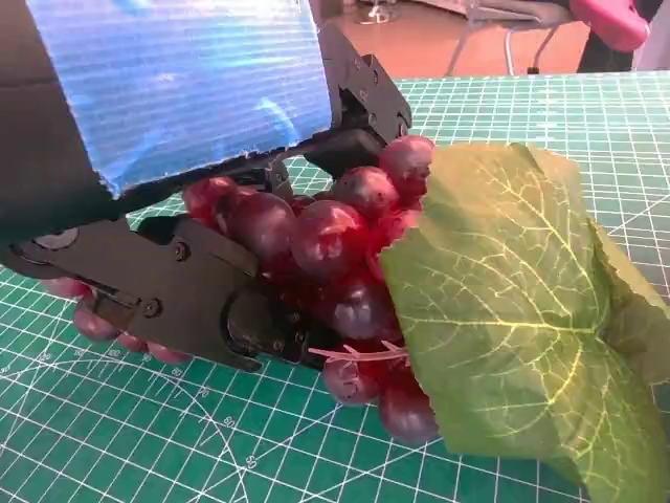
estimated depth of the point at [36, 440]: 13.3 cm
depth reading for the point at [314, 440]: 11.6 cm
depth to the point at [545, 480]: 9.9 cm
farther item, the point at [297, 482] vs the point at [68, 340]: the point at [68, 340]
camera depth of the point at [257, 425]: 12.2 cm
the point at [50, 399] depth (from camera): 14.2 cm
